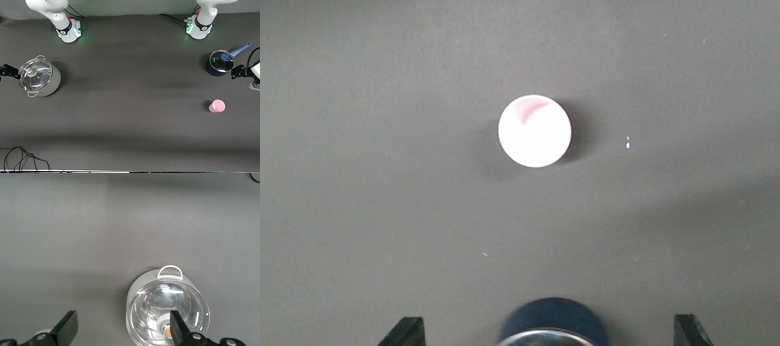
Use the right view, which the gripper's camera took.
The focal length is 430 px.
**Set the gripper width for the cup at [535, 131]: how wide is it?**
Approx. 7.9 cm

**Report the depth value at the cup at [535, 131].**
Approx. 47.5 cm

